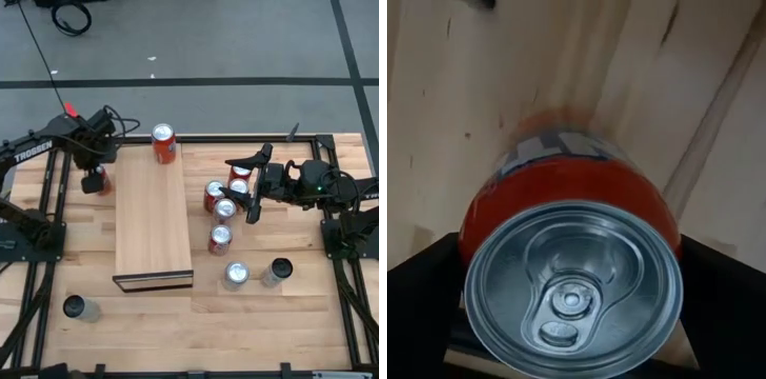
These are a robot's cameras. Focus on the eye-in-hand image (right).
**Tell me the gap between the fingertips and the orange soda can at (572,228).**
0.9 inches.

